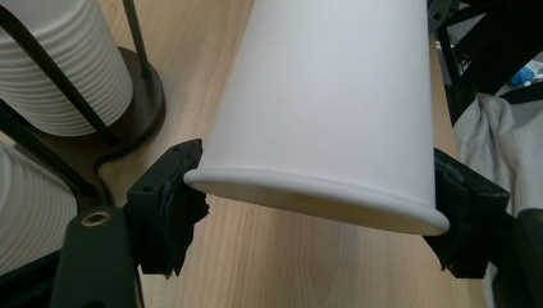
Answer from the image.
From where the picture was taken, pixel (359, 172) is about 6 cm away.
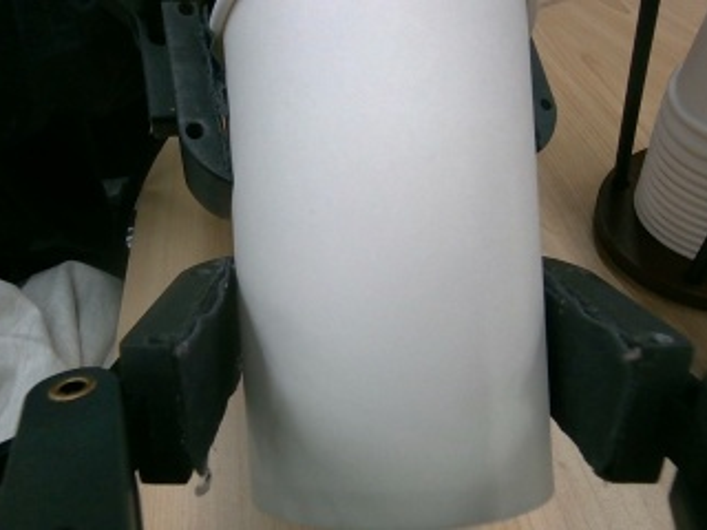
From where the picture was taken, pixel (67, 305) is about 29 cm away.
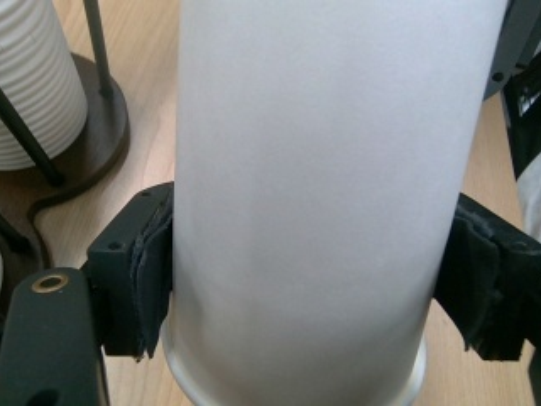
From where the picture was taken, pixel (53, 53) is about 16 cm away.
